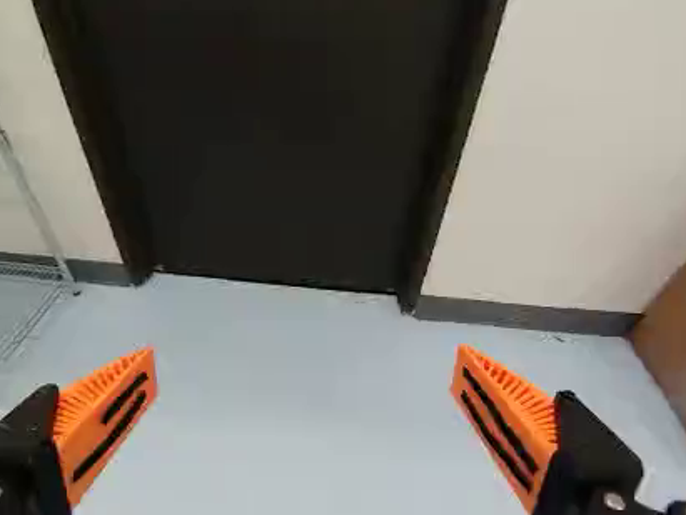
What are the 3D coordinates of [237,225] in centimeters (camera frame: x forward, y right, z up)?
(121.1, -33.0, 9.8)

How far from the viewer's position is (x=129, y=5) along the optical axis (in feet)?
2.803

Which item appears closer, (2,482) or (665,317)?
(2,482)

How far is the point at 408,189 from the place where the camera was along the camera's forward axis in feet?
3.691

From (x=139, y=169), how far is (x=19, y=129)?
1.063 feet

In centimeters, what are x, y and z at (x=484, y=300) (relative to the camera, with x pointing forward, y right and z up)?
(124.6, 41.6, -13.1)

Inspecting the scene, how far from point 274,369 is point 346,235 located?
0.447 metres

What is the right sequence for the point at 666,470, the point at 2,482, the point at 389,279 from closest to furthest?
the point at 2,482 < the point at 666,470 < the point at 389,279

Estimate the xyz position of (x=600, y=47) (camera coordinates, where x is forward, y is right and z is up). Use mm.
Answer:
(839, 493, 407)

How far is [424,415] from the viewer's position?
1.025m

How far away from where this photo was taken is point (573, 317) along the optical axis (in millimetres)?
1259

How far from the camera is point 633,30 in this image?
0.820 metres

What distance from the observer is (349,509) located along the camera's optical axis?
840 millimetres

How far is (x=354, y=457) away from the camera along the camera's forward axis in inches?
36.37

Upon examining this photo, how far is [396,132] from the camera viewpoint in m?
1.027

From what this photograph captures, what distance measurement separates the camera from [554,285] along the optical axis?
121.8 centimetres

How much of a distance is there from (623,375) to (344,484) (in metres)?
0.847

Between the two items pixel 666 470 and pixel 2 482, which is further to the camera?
pixel 666 470

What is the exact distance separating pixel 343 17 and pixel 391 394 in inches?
35.68

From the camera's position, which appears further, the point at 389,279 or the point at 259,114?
the point at 389,279

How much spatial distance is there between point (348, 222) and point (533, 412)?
106.9 centimetres

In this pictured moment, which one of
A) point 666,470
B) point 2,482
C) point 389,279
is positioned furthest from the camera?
point 389,279

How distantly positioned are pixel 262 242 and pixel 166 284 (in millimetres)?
377
